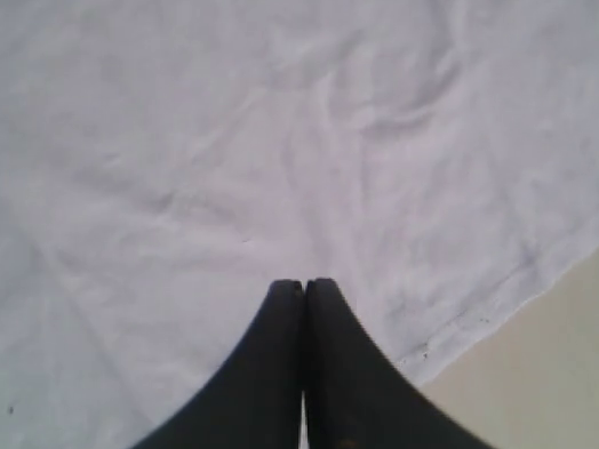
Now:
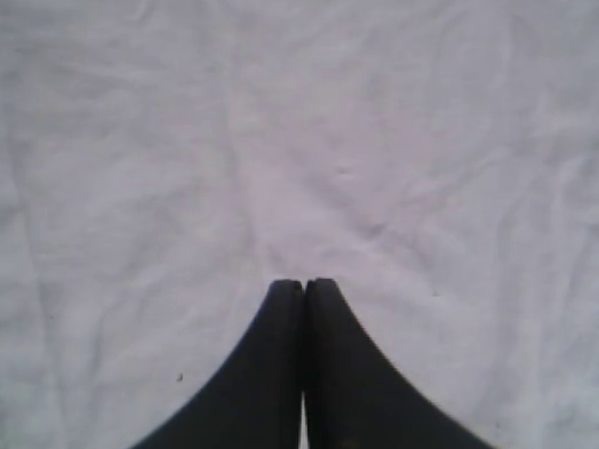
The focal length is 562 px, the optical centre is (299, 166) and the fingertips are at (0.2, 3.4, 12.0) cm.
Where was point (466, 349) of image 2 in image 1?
[291, 277]
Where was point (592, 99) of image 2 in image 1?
[322, 19]
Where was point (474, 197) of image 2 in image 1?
[249, 140]
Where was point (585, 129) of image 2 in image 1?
[326, 47]
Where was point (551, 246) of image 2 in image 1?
[334, 160]
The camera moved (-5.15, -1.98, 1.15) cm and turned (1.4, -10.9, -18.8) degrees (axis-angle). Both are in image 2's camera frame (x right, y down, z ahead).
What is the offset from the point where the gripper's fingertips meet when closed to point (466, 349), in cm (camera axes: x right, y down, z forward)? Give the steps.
Match in image 1: (291, 277)
Lens distortion: small
Corrected for the turn = (291, 277) rotated by (-1.4, 10.9, 18.8) degrees = (359, 301)
Parallax in x = 359 - 466 = -107 px
Pixels from centre = 359 - 299 = 60 px
Depth = (focal length * move right - pixels from centre * move ahead) / parallax = (562 * (-5.15) - 60 * 1.15) / (-107) = (-2894.3 - 69) / (-107) = -2963.3 / (-107) = 27.7 cm
Right of the camera = (x - centre x) * depth / focal length = (466 - 299) * 27.7 / 562 = 8.2 cm
Down from the camera = (y - centre y) * depth / focal length = (349 - 166) * 27.7 / 562 = 9.0 cm
Offset = (right, down, depth) - fingertips = (8.2, 9.0, 27.7) - (0.2, 3.4, 12.0) = (8.0, 5.6, 15.7) cm
Between the fingers? no
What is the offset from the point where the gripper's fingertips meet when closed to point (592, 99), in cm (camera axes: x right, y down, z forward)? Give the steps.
Match in image 1: (322, 19)
Lens distortion: small
Corrected for the turn = (322, 19) rotated by (-1.4, 10.9, 18.8) degrees = (475, 62)
Parallax in x = 475 - 592 = -117 px
Pixels from centre = 475 - 299 = 176 px
Depth = (focal length * move right - pixels from centre * move ahead) / parallax = (562 * (-5.15) - 176 * 1.15) / (-117) = (-2894.3 - 202.4) / (-117) = -3096.7 / (-117) = 26.5 cm
Right of the camera ~ 13.7 cm
Down from the camera ~ -3.1 cm
Offset = (right, down, depth) - fingertips = (13.7, -3.1, 26.5) - (0.2, 3.4, 12.0) = (13.5, -6.5, 14.5) cm
Between the fingers? no
